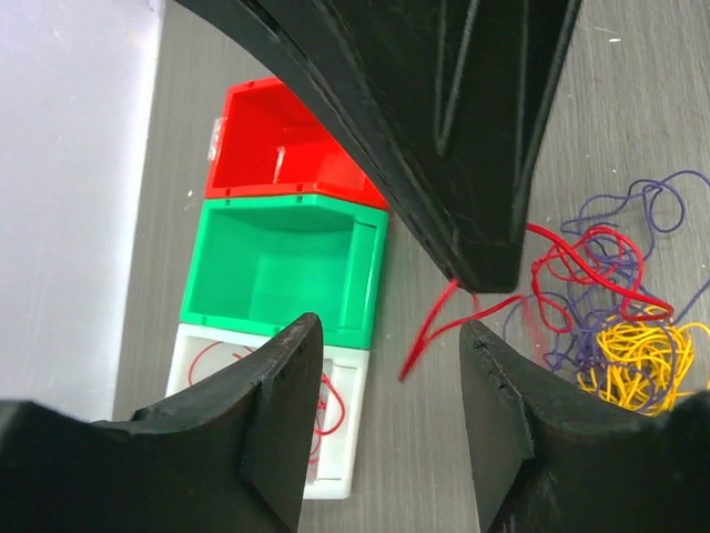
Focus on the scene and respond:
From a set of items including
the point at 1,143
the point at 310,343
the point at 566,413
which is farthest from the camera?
the point at 1,143

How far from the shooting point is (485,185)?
0.334 feet

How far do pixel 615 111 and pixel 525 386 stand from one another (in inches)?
13.74

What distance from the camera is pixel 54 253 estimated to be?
619mm

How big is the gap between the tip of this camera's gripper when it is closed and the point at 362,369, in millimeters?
259

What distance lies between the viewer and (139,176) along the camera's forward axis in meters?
0.703

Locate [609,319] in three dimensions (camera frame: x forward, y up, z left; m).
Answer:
(0.328, -0.038, -0.183)

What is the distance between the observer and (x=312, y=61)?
9.7cm

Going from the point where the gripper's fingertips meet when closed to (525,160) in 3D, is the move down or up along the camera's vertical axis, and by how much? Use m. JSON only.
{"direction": "up", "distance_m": 0.042}

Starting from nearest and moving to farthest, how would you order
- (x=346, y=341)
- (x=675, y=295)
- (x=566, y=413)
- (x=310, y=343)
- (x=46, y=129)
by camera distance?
(x=566, y=413)
(x=310, y=343)
(x=675, y=295)
(x=346, y=341)
(x=46, y=129)

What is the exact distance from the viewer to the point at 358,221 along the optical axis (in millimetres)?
412

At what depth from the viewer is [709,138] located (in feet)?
1.035

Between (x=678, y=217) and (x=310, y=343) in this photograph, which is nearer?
(x=310, y=343)

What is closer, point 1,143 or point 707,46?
point 707,46

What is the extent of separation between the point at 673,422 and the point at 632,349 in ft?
0.965

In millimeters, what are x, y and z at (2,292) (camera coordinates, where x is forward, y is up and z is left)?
(571, -29, 395)

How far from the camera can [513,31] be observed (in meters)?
0.096

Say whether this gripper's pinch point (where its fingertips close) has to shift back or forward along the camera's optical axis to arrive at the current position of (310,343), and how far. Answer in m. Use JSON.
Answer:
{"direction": "back", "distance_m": 0.019}

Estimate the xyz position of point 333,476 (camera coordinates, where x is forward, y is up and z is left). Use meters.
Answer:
(0.386, -0.169, 0.017)

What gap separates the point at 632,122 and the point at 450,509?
329 mm

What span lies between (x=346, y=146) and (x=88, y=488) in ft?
0.278

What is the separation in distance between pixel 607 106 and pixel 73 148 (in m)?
0.633

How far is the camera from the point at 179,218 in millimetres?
631

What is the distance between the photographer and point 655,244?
322 millimetres

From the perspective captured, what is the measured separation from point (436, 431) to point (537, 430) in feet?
1.115

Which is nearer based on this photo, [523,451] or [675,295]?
[523,451]

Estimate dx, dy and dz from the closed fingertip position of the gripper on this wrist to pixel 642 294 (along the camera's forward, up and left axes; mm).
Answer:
(171, -1, -192)
